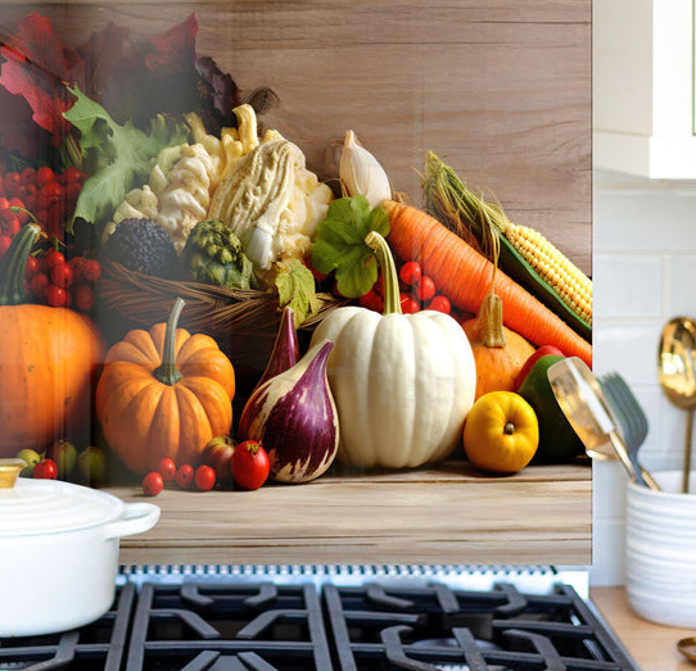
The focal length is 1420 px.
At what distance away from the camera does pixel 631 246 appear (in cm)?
202

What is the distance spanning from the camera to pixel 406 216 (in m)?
1.96

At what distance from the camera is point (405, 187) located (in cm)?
196

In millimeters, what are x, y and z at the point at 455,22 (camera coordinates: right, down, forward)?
(147, -431, 1954)

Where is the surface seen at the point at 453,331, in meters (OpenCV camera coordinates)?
(0.15, -0.01, 1.99)

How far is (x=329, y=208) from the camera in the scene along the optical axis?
6.40 feet

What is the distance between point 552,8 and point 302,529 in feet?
2.61

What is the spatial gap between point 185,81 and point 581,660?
35.7 inches

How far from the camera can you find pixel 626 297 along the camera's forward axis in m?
2.03

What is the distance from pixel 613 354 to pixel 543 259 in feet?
0.57

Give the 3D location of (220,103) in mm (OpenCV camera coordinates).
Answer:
(-175, -319, 1929)

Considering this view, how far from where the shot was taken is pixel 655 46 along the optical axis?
1.60 m

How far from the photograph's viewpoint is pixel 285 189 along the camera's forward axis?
194 cm

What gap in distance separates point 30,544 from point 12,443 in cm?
39

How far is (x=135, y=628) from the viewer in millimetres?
1706

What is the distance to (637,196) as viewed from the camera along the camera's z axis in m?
2.01

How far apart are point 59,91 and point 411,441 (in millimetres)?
686

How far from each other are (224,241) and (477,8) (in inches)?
18.6
